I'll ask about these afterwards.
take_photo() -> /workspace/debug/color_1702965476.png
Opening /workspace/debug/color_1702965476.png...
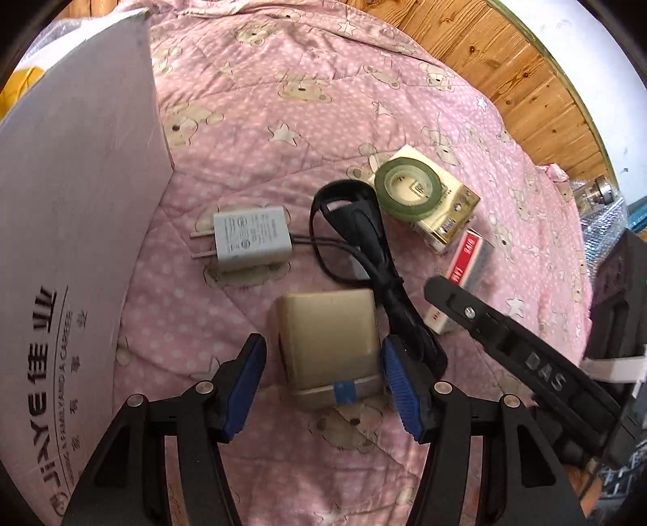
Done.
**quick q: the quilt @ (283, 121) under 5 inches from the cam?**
No

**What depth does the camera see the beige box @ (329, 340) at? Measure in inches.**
Roughly 4.5 inches

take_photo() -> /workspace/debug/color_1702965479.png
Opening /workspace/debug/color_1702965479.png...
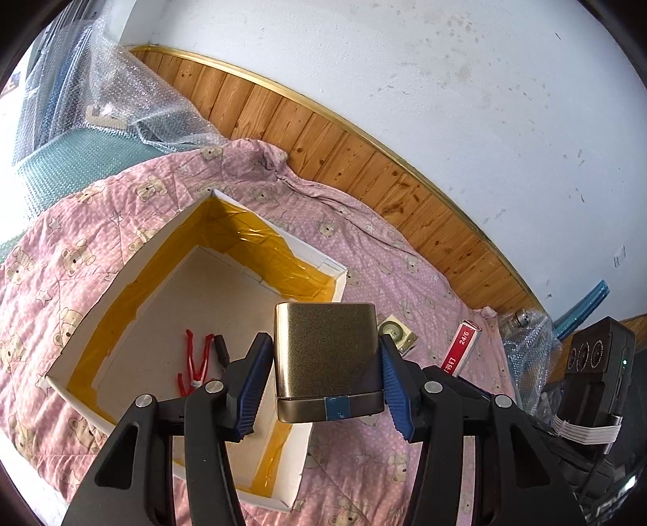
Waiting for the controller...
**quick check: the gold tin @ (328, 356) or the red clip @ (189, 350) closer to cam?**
The gold tin

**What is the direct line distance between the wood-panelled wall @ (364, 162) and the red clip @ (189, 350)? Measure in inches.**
Roughly 22.4 inches

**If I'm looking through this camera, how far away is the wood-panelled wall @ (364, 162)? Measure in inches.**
Roughly 23.2 inches

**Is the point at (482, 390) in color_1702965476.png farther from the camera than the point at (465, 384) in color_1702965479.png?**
Yes

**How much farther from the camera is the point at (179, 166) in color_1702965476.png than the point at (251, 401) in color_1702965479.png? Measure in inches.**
2.6 inches

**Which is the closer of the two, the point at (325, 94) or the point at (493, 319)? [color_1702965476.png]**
The point at (493, 319)

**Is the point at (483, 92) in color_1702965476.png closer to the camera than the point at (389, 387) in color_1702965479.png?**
No

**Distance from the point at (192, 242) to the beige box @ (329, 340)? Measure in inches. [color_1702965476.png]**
Roughly 4.0 inches

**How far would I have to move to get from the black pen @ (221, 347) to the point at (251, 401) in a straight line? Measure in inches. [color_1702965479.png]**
Roughly 9.6 inches

